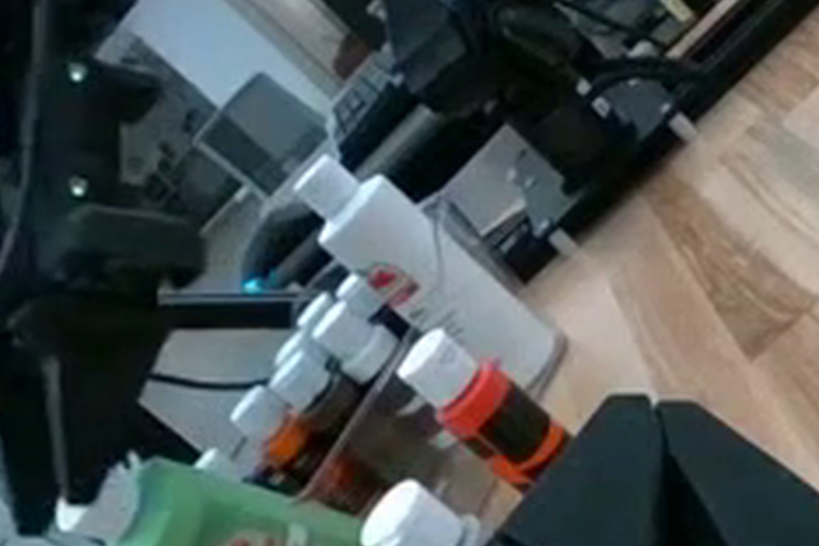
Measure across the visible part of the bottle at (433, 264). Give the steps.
Actual size ≈ 5.0 cm
Opposite edges: (394, 310), (456, 239)
Size in pixels = sqrt((456 - 394)^2 + (310 - 239)^2) = 94 px
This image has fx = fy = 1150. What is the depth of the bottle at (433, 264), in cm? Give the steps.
Distance from the camera = focal length * actual size / size in pixels = 1150 * 5.0 / 94 = 61.2 cm
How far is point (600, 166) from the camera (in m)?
0.74
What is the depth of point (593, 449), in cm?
9.1
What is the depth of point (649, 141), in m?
0.73
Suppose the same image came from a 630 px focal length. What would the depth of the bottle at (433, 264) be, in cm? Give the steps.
Distance from the camera = focal length * actual size / size in pixels = 630 * 5.0 / 94 = 33.5 cm
